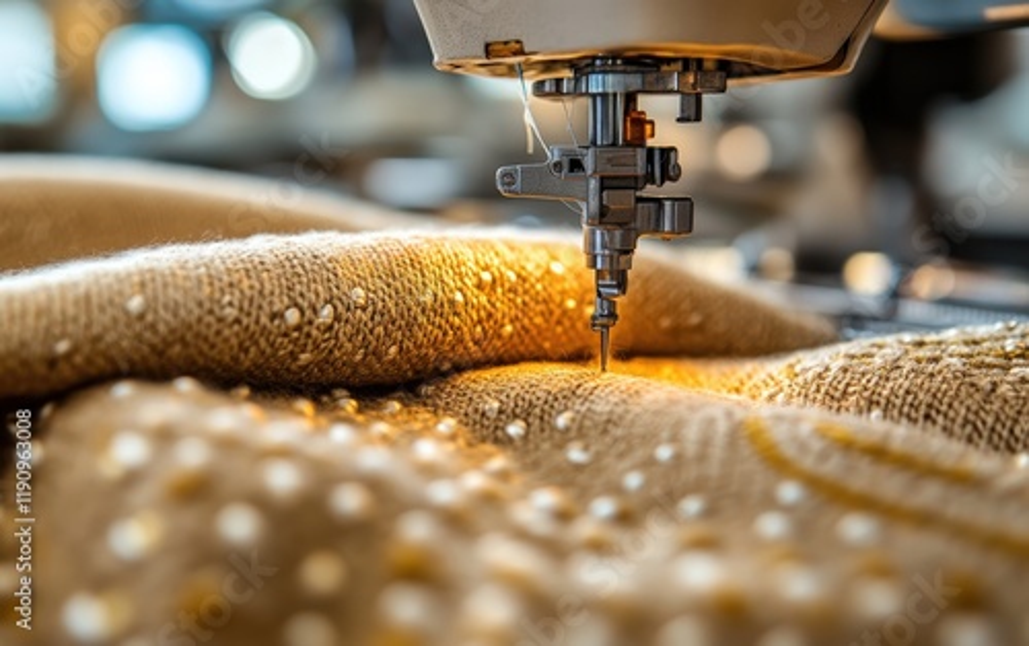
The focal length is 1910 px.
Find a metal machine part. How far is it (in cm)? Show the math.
Location: (616, 165)
Edges: (604, 367), (636, 62)
Span in pixels = √((636 − 604)² + (367 − 62)²) = 307 px
Actual span ≈ 7.5 cm
Distance = focal length × actual span / span in pixels = 1910 × 7.5 / 307 = 46.7 cm
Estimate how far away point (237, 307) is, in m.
0.44
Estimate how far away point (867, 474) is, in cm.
42.6
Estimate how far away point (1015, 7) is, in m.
0.50
